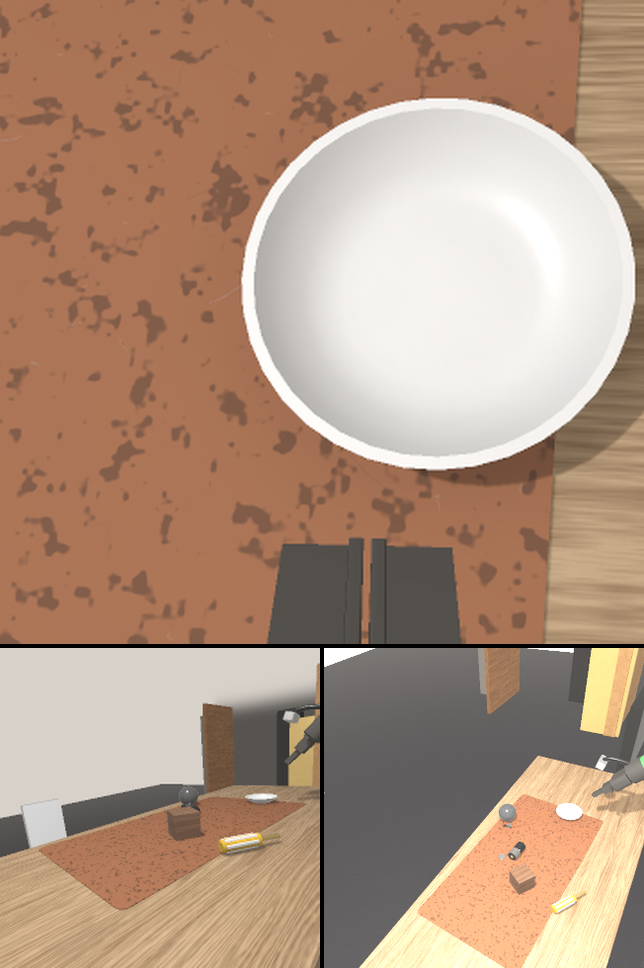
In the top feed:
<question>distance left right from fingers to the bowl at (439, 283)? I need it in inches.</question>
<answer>0.6 inches right.</answer>
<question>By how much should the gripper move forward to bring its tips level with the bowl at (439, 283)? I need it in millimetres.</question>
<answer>138 millimetres.</answer>
